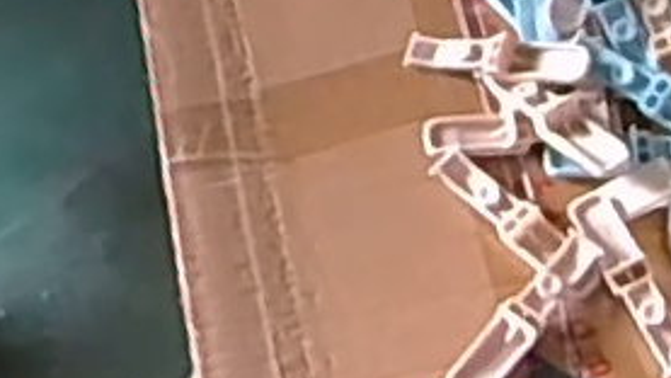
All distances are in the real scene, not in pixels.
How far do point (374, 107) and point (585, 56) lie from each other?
0.11 m

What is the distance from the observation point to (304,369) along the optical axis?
66.0cm

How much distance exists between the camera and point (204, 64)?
0.74 m

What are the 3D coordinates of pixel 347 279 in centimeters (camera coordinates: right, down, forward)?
(0.6, 4.4, 68.4)

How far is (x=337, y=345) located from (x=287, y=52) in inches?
6.61

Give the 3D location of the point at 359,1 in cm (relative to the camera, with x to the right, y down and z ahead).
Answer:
(1.3, -10.1, 76.2)

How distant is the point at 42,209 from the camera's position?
1.07 metres

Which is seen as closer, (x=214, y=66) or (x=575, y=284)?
(x=575, y=284)

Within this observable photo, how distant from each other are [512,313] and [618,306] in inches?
2.05

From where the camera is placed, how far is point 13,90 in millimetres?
1135

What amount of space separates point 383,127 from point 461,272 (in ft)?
0.30

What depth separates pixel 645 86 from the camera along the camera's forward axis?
0.70 meters

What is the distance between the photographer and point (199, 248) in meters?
0.69

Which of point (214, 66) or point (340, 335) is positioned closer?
point (340, 335)

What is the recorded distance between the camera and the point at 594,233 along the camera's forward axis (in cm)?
67.8

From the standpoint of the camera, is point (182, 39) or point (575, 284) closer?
point (575, 284)

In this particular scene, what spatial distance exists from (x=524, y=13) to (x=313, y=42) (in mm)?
112

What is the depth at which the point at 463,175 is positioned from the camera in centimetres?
70.0

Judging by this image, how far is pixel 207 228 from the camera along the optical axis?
693 millimetres

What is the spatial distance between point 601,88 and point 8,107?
57.4 cm

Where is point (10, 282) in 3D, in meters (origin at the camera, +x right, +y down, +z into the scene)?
(-0.234, 0.067, 1.046)
